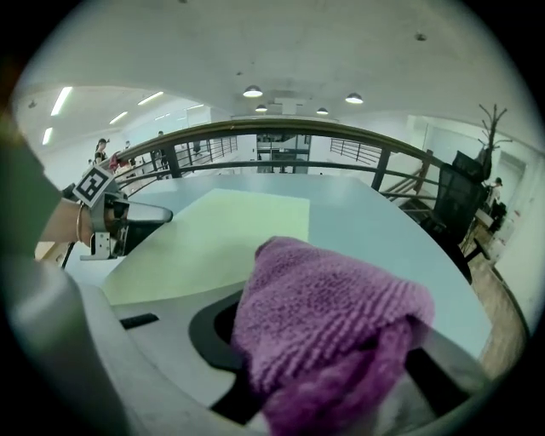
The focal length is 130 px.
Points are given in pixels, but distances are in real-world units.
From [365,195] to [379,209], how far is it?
111 mm

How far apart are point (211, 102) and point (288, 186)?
551.8cm

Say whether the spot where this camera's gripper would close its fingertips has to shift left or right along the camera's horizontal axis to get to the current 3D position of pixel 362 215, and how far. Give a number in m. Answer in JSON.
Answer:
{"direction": "right", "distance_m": 0.276}

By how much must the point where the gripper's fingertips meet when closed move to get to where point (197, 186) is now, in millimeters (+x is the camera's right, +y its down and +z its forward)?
(-319, -180, 411)

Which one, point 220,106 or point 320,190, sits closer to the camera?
point 320,190

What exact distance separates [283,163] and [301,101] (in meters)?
6.417

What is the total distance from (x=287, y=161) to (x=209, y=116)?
558.0 centimetres

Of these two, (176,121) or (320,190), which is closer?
(320,190)

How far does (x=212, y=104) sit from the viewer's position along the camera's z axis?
3.657 m

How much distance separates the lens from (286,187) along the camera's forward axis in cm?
49.0

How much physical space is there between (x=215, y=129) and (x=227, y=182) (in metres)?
0.345

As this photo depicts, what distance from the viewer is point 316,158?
6007 millimetres

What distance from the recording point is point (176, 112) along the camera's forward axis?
3.645 m

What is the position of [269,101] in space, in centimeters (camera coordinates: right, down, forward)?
(-9.6, -526.0, 479.1)

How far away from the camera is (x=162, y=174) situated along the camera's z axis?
28.99 inches

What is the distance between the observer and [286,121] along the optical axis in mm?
578

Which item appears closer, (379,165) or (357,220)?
(357,220)

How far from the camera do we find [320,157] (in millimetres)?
5972

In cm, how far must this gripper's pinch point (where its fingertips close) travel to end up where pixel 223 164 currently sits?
78.6

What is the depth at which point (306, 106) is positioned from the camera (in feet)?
15.999

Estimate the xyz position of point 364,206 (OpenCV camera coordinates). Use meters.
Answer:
(0.315, -0.030, 0.378)

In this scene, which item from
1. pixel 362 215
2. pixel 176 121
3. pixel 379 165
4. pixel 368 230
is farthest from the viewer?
pixel 176 121

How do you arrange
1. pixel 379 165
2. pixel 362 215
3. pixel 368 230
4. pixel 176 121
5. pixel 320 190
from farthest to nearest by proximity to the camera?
pixel 176 121
pixel 379 165
pixel 320 190
pixel 362 215
pixel 368 230

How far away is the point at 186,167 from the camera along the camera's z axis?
28.52 inches

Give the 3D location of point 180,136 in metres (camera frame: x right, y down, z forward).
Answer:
(-0.540, -0.466, 0.593)

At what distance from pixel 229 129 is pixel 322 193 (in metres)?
0.582
